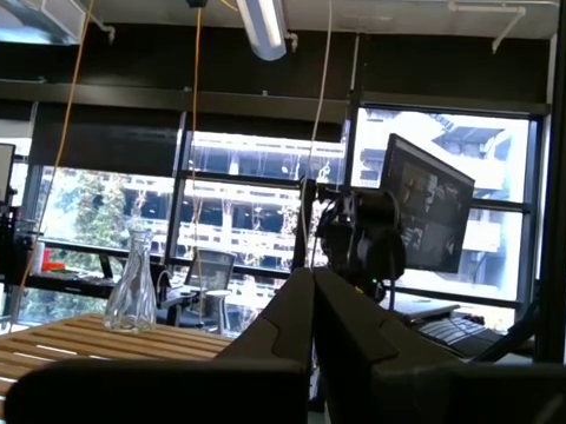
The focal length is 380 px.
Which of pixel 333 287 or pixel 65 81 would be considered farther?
pixel 65 81

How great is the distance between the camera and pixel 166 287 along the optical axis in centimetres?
223.3

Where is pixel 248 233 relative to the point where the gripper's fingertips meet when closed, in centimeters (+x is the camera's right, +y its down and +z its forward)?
(-31.7, 17.2, 325.8)

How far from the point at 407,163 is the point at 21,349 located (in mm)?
1004

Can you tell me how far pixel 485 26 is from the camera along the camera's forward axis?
3.15 meters

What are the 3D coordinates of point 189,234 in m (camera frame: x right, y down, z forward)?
(-0.840, 0.206, 3.392)

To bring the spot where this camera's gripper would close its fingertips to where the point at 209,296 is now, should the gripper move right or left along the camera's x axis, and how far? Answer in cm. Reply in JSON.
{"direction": "left", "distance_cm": 58.8}

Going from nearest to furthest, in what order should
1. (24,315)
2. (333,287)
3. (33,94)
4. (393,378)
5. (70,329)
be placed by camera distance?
1. (393,378)
2. (333,287)
3. (70,329)
4. (24,315)
5. (33,94)

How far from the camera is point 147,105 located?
337.6 centimetres

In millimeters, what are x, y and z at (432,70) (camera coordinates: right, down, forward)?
(1274, -1216, 3294)

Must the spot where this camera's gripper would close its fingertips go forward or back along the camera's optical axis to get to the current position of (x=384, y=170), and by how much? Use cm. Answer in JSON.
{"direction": "forward", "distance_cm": 93.1}

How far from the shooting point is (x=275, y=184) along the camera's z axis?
336.5cm

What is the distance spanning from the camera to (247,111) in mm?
3340

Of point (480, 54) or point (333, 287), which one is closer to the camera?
point (333, 287)

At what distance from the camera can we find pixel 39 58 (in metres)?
3.44

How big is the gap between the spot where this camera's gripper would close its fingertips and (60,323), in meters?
0.47

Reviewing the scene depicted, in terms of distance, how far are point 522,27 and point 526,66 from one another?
31.5cm

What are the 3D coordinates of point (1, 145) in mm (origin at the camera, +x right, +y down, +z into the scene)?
(-2427, -575, 3204)

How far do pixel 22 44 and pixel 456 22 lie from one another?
384.5cm

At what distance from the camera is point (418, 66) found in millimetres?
3303

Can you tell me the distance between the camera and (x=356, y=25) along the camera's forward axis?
3282mm

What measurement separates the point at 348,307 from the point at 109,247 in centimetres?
365.8

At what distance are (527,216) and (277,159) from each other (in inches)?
86.47

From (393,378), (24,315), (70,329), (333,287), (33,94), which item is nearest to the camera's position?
(393,378)

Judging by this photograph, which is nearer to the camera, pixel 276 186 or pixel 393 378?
pixel 393 378

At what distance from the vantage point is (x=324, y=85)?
3340 mm

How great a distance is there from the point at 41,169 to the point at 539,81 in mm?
4419
